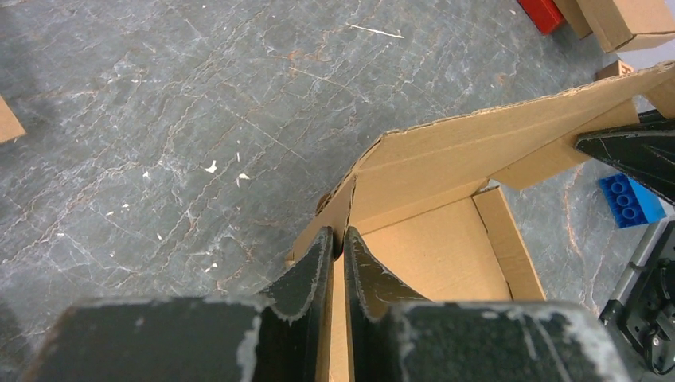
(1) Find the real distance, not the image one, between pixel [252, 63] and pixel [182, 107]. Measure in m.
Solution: 0.075m
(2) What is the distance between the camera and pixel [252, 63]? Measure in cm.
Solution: 30.8cm
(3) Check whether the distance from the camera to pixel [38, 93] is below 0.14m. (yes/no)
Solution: no
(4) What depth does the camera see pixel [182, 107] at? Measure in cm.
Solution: 27.5cm
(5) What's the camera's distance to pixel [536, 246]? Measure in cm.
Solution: 36.0cm
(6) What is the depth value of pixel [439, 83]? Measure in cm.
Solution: 37.9cm
